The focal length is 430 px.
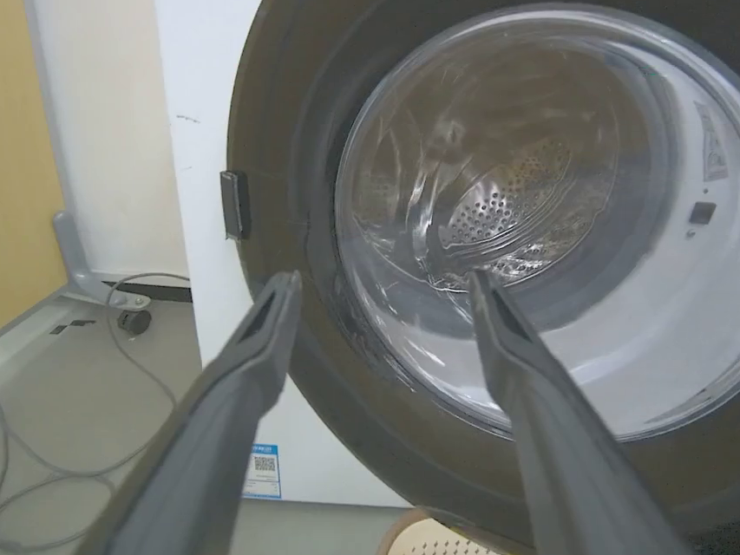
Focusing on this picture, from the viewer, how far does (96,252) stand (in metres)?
1.045

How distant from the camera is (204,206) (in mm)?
404

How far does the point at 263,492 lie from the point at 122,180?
736mm

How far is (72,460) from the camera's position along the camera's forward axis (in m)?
0.694

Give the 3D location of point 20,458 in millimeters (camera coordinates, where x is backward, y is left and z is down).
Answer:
(-694, 562, 291)

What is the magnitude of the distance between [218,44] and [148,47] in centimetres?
59.8

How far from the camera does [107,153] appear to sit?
91.6 cm

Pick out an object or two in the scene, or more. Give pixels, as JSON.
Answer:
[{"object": "glass bowl", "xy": [571, 218]}]

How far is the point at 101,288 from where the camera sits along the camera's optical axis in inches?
40.13

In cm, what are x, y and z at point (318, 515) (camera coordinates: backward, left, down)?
(-61.6, 7.4, 33.9)

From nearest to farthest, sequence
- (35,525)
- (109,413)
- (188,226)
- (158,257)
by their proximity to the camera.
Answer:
(188,226), (35,525), (109,413), (158,257)

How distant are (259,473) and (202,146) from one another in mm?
434

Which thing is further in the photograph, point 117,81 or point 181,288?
point 181,288

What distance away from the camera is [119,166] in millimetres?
928

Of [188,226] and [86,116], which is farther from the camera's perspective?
[86,116]

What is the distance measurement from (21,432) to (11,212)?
416 millimetres

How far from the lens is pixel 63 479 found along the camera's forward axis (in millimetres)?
663

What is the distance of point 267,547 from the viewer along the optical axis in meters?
0.581
